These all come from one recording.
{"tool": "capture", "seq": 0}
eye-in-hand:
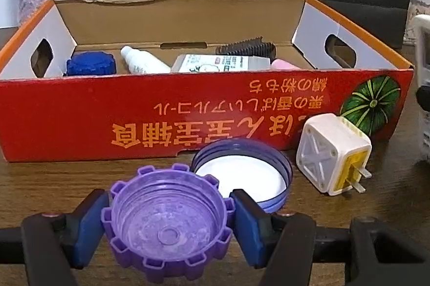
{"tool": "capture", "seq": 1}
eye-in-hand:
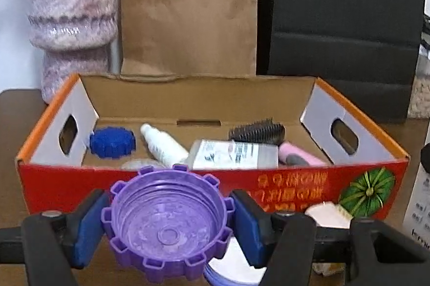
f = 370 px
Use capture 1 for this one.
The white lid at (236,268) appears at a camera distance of 25.0 cm.
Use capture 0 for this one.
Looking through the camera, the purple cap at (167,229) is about 13.6 cm away.
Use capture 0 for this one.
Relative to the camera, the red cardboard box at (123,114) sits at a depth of 24.0 cm.
